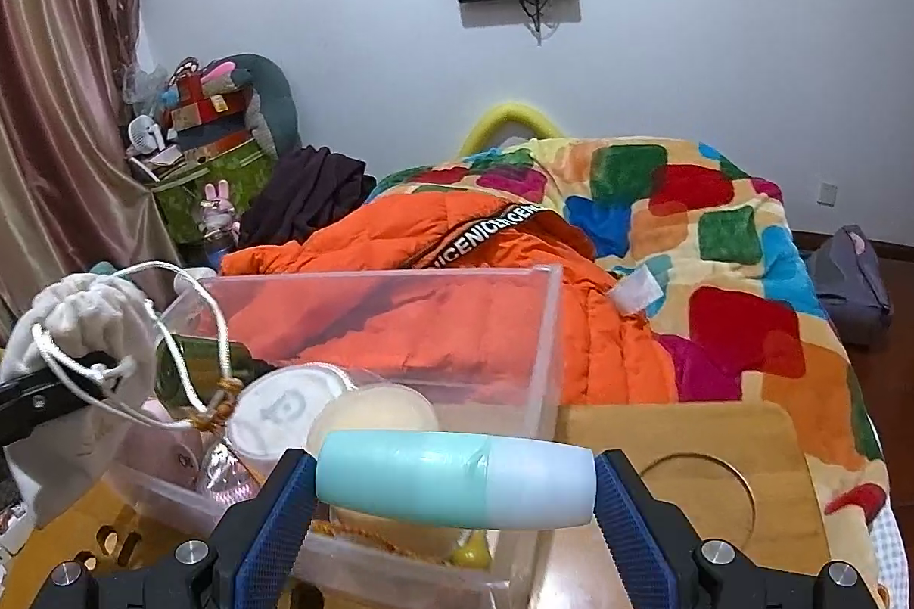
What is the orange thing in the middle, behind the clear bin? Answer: It is a puffy orange jacket lying on the bed.
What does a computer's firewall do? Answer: Filters network traffic.
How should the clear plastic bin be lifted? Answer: Keep it level, supporting both sides.
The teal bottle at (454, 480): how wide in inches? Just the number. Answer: 0.9
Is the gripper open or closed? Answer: The gripper is partly open, with its jaws closed around an object.
